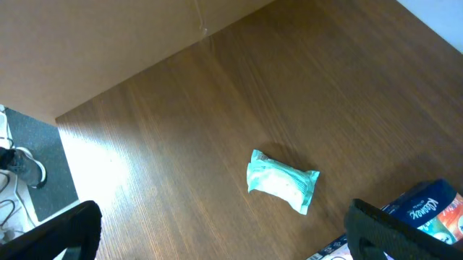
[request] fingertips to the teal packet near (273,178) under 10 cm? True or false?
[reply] false
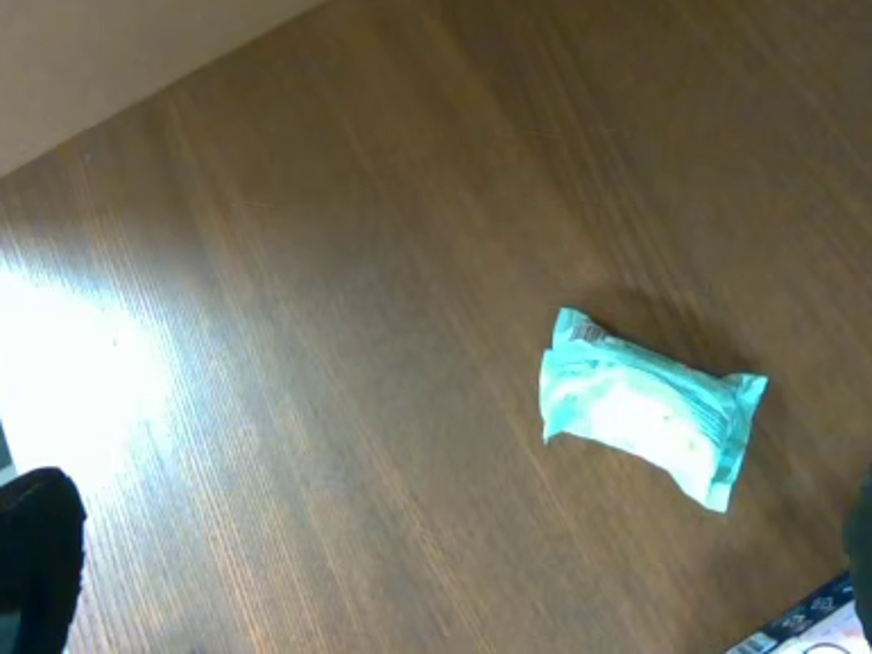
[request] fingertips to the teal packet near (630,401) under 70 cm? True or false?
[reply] true
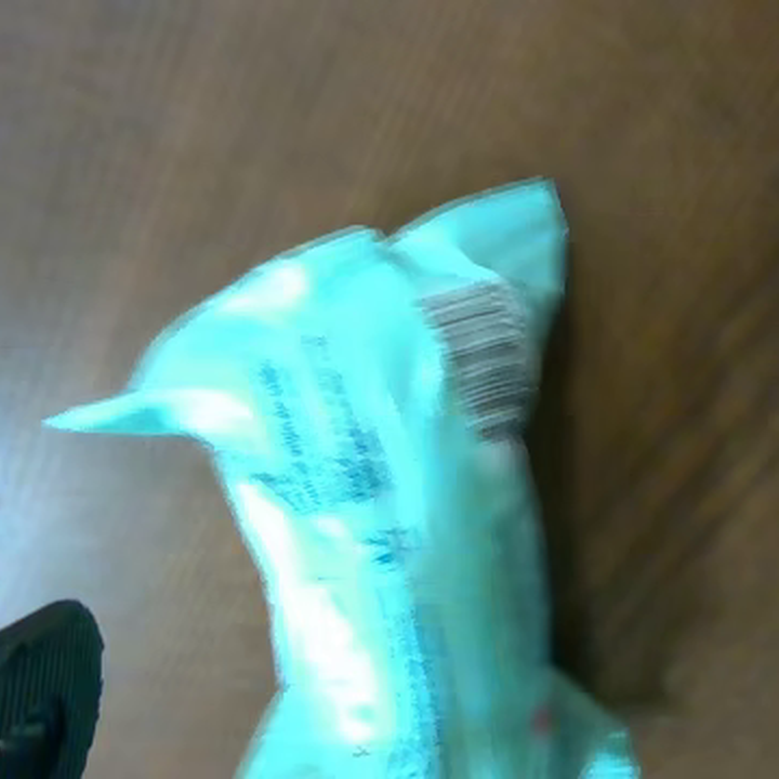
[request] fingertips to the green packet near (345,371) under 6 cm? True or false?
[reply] true
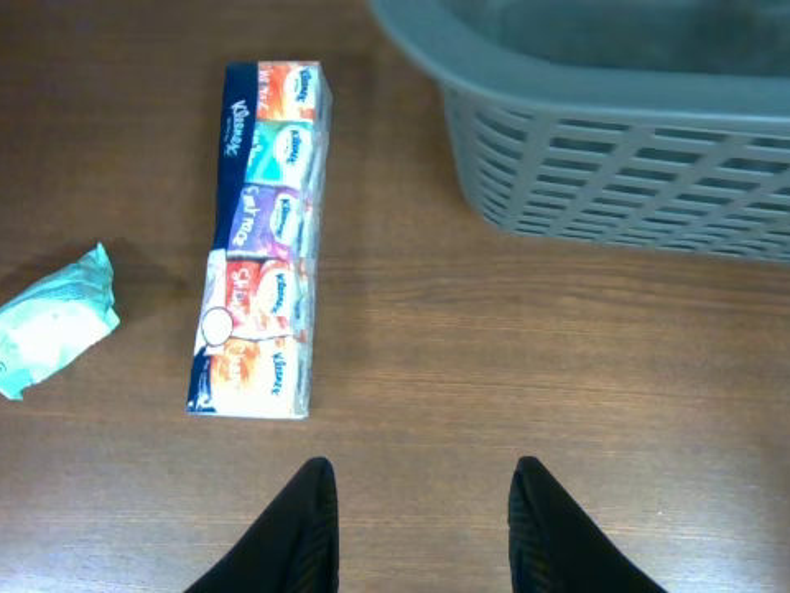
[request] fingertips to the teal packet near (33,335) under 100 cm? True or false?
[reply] true
